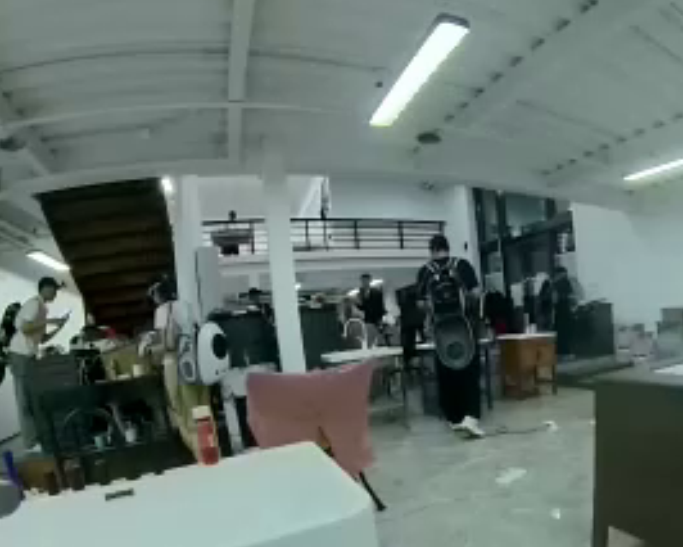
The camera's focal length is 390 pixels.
| point (296, 47) camera distance (m) | 2.5 |
| point-to-point distance point (417, 101)–point (668, 440) (m) | 3.2 |
| camera-nearest of point (417, 101) and point (589, 378) | point (417, 101) |
| real distance point (373, 60) to point (296, 47) (m) | 0.5 |
| point (499, 383) vs point (373, 60) farther | point (499, 383) |
| point (681, 163) camera range (m) | 3.2 |
| point (668, 440) depth from viewpoint (m) | 0.8 |
